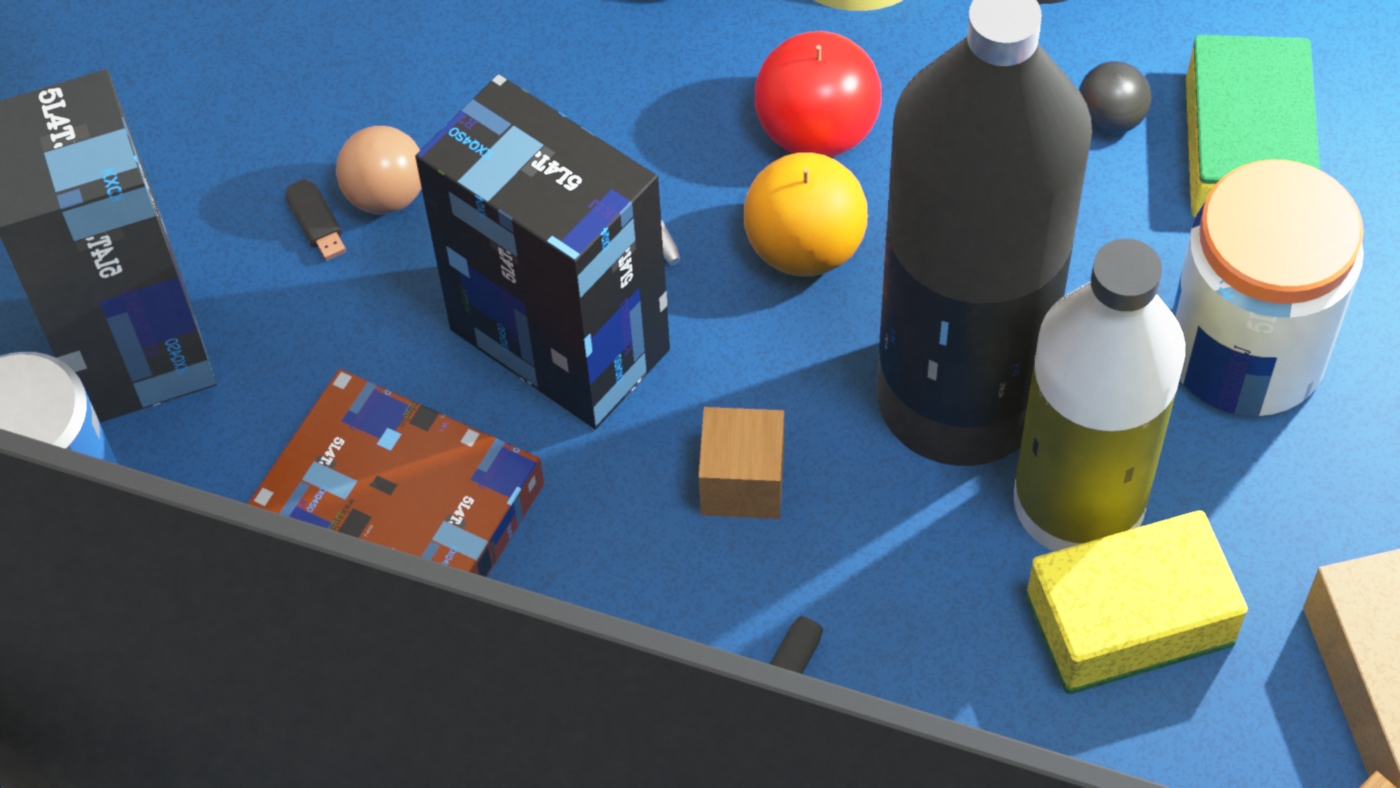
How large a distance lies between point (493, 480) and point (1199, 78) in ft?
1.45

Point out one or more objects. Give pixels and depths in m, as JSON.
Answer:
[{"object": "bottle", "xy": [977, 235], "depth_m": 1.166}, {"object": "ball", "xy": [379, 170], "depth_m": 1.398}]

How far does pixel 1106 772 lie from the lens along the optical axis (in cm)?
77.1

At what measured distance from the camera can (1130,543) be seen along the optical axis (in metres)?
1.28

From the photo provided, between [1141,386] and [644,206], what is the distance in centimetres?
25.2

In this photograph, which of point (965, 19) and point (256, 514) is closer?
point (256, 514)

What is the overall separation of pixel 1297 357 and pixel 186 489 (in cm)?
66.3

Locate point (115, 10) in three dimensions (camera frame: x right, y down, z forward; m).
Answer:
(-0.336, -0.220, 1.513)

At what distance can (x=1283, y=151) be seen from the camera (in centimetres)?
139.4

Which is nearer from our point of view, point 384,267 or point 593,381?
point 593,381

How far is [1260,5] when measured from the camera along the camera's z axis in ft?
4.90

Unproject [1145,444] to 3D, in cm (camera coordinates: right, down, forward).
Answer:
(20.8, 2.4, 123.0)

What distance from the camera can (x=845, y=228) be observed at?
136.8 cm

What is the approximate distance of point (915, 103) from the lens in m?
1.16

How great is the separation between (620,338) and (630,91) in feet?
0.68

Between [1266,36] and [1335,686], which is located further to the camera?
[1266,36]

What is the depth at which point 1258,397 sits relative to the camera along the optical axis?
1.33 metres

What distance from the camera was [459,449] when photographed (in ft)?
4.35
